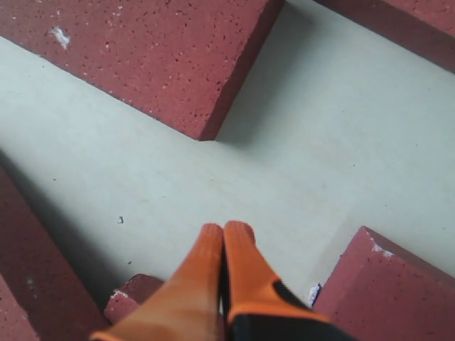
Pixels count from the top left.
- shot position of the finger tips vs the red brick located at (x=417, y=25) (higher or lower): lower
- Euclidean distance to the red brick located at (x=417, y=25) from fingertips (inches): 6.9
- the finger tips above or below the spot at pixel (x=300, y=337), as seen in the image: above
